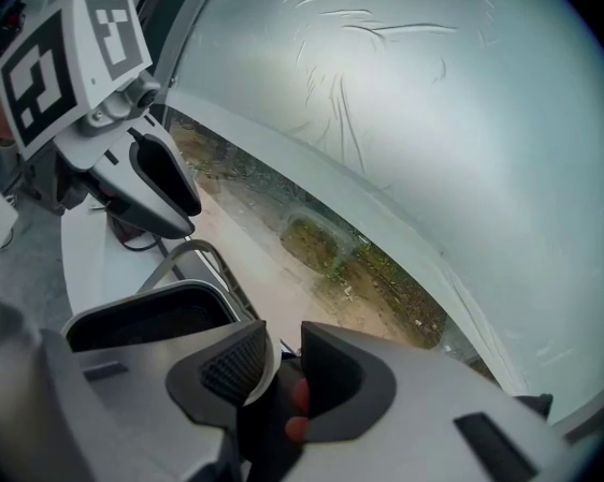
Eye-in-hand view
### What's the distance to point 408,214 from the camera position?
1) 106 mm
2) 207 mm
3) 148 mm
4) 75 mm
3) 148 mm

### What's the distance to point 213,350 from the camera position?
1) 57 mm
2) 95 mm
1) 57 mm

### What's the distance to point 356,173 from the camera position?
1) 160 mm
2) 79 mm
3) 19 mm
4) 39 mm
1) 160 mm

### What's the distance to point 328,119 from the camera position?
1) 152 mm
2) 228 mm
1) 152 mm

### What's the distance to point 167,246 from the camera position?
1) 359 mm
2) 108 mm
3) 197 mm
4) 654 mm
1) 359 mm

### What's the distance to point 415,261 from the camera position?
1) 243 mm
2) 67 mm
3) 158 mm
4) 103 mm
3) 158 mm

